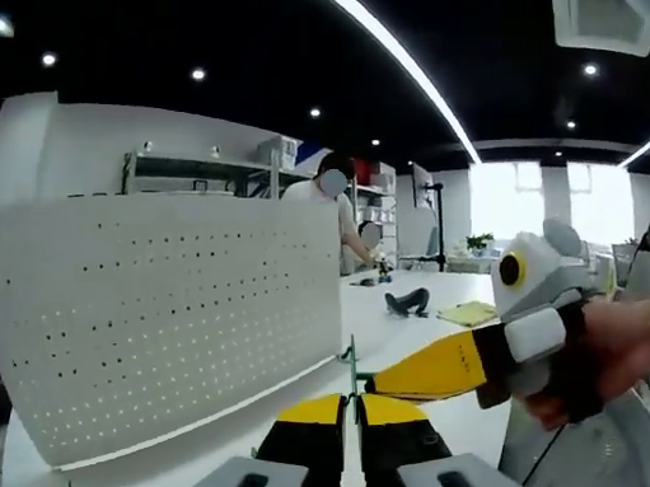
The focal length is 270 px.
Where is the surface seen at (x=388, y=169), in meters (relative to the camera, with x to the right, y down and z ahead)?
(1.297, -1.555, 5.362)

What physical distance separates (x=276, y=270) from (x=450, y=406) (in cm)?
40.7

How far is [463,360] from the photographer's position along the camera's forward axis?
0.312 feet

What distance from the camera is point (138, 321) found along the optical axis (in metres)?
0.30

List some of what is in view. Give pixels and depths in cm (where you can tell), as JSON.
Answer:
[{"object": "green wire hook", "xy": [351, 361]}, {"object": "white perforated metal mounting plate", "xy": [174, 313], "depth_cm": 34.4}]

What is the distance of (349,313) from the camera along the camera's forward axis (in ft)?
3.32

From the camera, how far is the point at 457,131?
11.355 ft

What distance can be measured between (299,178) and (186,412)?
119.51 inches

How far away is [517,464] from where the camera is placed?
18.5 cm

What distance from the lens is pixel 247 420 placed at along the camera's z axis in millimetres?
374

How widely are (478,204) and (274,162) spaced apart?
14.106 feet

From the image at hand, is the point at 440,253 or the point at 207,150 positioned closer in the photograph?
the point at 440,253

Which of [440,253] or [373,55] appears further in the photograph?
[373,55]

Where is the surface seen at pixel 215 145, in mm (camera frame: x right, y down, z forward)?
(-1311, -1182, 2884)

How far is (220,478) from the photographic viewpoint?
0.141 feet

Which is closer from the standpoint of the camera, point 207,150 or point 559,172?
point 207,150

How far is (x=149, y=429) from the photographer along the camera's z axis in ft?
0.90

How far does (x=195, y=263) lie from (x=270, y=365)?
24.6 centimetres
